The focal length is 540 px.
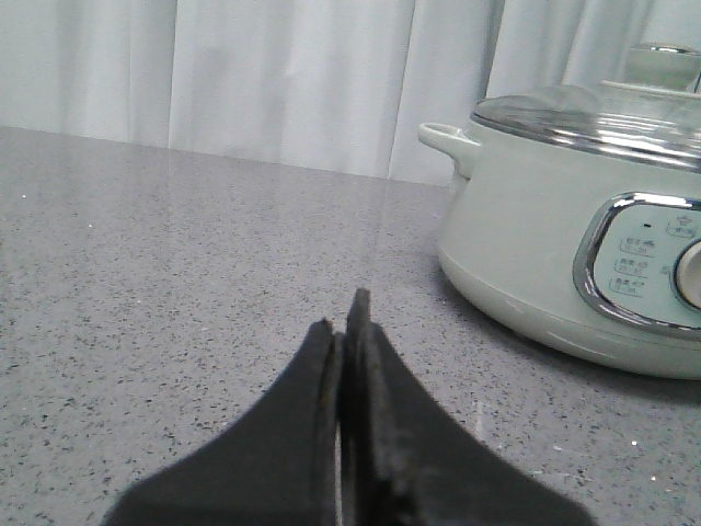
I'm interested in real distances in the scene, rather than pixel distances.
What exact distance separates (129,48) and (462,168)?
0.548 meters

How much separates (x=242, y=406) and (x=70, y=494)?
0.258ft

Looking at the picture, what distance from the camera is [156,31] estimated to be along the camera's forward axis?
70.7cm

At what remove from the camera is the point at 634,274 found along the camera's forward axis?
286 millimetres

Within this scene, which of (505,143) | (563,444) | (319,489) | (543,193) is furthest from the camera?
(505,143)

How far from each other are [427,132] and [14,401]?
0.281 meters

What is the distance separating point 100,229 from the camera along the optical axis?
44.4 centimetres

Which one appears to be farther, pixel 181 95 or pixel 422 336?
pixel 181 95

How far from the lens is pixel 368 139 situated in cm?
76.2

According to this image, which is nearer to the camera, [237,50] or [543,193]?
[543,193]

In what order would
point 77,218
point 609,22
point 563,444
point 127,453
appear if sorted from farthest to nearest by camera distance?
point 609,22 > point 77,218 > point 563,444 > point 127,453

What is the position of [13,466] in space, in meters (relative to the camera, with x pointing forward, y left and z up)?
(0.204, 0.127, -0.086)

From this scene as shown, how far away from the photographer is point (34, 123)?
0.754 meters

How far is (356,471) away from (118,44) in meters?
0.755

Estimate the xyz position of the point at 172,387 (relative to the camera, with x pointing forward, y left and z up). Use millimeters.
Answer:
(262, 87, -72)

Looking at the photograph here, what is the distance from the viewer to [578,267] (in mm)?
300

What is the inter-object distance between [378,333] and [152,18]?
0.711 m

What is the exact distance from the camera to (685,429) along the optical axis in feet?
0.937

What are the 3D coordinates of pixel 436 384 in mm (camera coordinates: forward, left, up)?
(294, -46, -79)

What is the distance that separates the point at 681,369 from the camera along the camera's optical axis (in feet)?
1.008

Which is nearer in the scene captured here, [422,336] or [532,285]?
[532,285]

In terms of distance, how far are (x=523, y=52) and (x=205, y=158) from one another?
44.9cm

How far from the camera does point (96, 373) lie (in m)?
0.264
